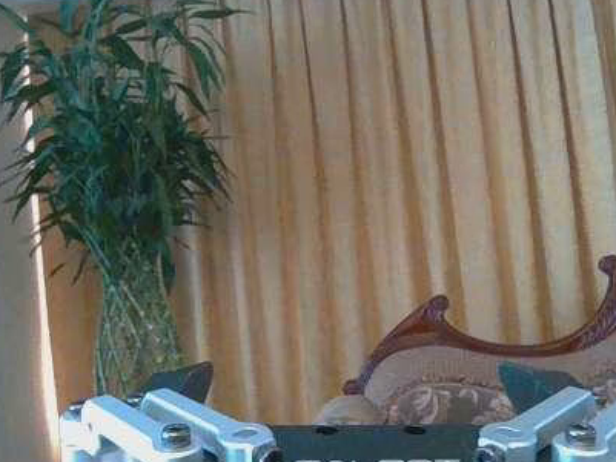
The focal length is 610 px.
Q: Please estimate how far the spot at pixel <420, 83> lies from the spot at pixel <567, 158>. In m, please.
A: Around 0.7 m.
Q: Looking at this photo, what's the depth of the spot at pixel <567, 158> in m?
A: 2.4 m.
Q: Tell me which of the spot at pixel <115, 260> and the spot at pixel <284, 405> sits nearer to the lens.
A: Should be the spot at pixel <115, 260>.
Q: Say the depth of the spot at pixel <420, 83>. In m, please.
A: 2.5 m from the camera.
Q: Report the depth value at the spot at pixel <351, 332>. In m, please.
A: It's 2.6 m away.
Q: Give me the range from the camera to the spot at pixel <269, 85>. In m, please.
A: Close to 2.7 m.
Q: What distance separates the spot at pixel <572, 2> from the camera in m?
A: Looks like 2.4 m.
